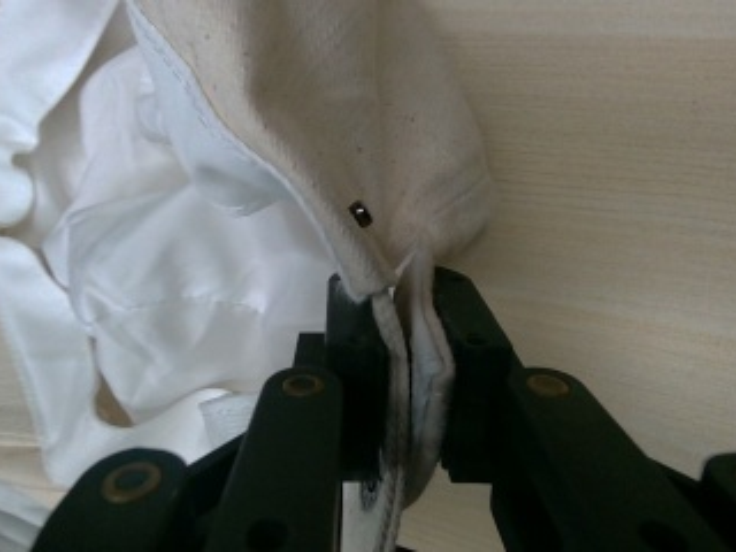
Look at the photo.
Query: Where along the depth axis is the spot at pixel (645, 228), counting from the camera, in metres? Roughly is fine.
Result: Roughly 0.15 m from the viewpoint.
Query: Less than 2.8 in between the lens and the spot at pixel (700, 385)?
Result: No.
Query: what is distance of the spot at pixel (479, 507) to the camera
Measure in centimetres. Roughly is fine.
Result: That's 19 cm.
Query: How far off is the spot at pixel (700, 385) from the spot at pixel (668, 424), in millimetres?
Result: ~16 mm
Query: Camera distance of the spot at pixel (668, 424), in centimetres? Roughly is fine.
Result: 16 cm.
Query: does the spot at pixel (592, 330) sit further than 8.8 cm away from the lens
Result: Yes.
